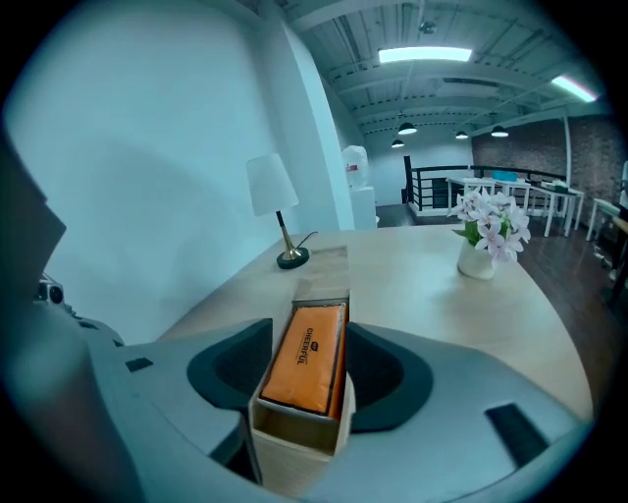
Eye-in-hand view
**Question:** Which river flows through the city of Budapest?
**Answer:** The Danube.

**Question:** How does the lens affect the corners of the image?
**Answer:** They are darkened, with fisheye distortion.

**Question:** What is the depth value of point (349,267)? I need it in cm. No need to be exact. Answer in a sentence.
**Answer:** Point (349,267) is at a depth of 45 centimeters.

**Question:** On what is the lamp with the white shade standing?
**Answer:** The lamp is standing on the light-coloured table.

**Question:** Can you tell me which is farther away, point (404,292) or point (346,204)? Answer in a sentence.
**Answer:** Between point (346,204) and point (404,292), the one that lies farther from the camera is point (346,204).

**Question:** Which is at a greater distance from the camera, the point located at (305,356) or point (315,167)? Answer in a sentence.
**Answer:** Comparing how far the point located at (305,356) and point (315,167) are from the camera, the farther is point (315,167).

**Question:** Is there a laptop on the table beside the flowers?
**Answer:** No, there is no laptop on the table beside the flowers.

